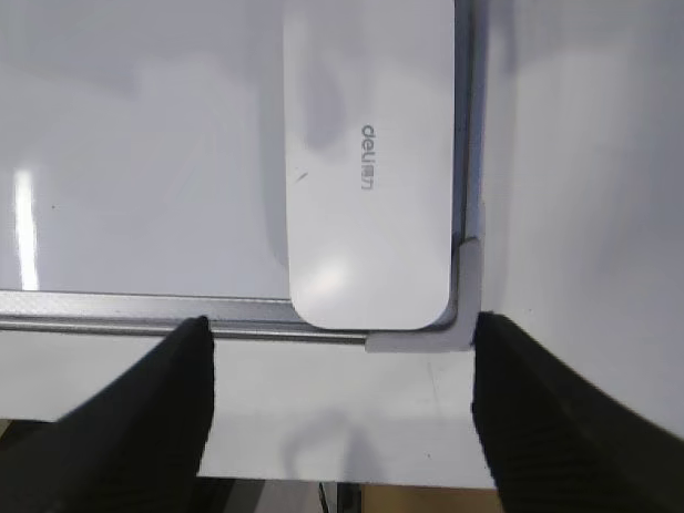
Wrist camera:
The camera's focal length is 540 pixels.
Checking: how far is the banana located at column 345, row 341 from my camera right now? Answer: not in this picture
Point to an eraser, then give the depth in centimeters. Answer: column 368, row 156, 19.9 cm
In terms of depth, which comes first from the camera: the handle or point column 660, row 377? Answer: not in this picture
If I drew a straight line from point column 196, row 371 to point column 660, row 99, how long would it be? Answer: 22.2 cm
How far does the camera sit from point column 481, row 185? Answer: 23.7 cm
